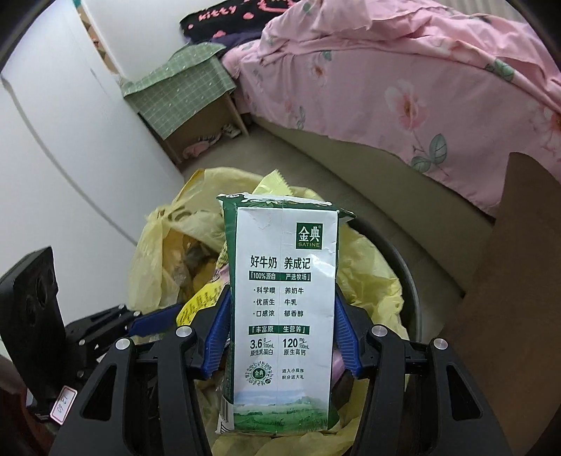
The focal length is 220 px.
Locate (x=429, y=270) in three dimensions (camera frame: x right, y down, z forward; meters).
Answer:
(0.436, 0.102, 0.526)

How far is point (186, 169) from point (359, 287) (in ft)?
5.536

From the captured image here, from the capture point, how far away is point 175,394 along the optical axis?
46 millimetres

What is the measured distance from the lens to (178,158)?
1.596 meters

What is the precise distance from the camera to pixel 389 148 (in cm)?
45.2

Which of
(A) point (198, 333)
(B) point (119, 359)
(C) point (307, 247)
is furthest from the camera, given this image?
(C) point (307, 247)

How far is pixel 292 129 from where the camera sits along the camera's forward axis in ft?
3.084

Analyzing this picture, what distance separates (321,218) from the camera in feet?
0.365

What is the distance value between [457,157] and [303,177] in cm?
73.6

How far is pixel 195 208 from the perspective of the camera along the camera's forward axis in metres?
0.199

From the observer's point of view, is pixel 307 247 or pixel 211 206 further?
pixel 211 206

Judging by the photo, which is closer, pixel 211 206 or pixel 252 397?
pixel 252 397

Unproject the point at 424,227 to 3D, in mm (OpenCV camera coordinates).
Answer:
(375, -22, 481)

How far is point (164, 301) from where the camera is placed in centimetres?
16.6

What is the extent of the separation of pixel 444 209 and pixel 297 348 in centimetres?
46.7

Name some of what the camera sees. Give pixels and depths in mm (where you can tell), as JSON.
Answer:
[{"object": "green-and-white milk carton", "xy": [284, 298], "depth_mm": 101}, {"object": "small cabinet", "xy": [196, 101], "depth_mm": 1108}, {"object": "round bin", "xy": [407, 277]}]

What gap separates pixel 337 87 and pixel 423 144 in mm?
286

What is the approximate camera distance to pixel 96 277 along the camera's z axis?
0.971ft
